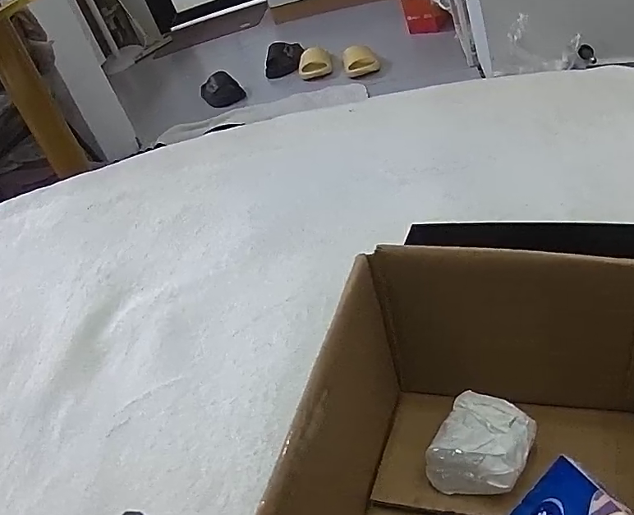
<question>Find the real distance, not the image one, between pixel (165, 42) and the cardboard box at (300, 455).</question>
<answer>~2.983 meters</answer>
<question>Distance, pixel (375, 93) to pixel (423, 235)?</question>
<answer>~1.372 meters</answer>
